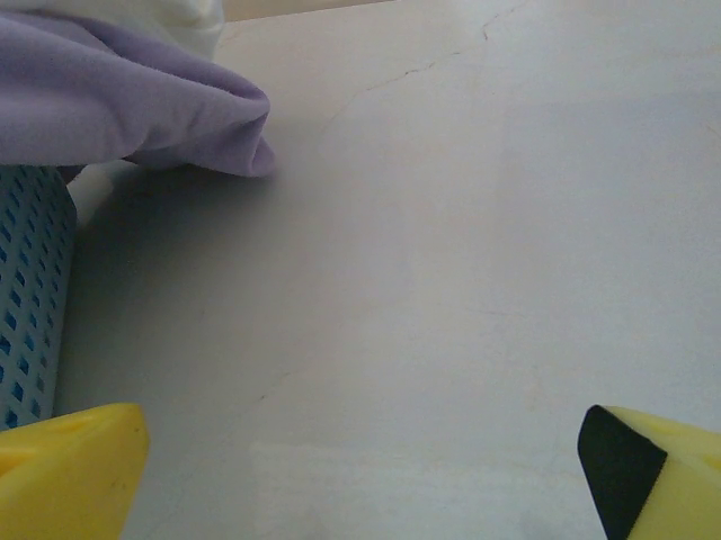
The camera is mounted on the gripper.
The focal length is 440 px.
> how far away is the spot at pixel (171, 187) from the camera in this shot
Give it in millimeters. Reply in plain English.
Looking through the camera, the spot at pixel (171, 187) is about 265 mm away.
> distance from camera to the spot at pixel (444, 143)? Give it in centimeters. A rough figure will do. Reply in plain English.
The z-distance from the camera to the spot at pixel (444, 143) is 24 cm.
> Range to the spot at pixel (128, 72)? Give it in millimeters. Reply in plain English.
The spot at pixel (128, 72) has a depth from the camera of 147 mm.
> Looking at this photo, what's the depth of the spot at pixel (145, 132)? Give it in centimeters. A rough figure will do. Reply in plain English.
The distance between the lens and the spot at pixel (145, 132) is 16 cm.
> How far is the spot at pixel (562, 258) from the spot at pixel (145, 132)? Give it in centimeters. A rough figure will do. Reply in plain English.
Measured point to point, the spot at pixel (562, 258) and the spot at pixel (145, 132) are 17 cm apart.
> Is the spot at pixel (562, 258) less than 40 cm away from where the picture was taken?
yes
